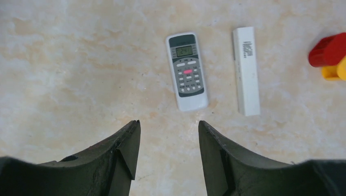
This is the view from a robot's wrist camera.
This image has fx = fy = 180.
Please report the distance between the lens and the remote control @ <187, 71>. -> 30 centimeters or so.
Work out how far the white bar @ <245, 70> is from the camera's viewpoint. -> Maybe 30 centimeters.
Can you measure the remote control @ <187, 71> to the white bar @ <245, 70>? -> Best guess: 10 centimeters.
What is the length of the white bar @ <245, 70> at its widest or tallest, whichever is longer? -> My estimate is 15 centimeters.
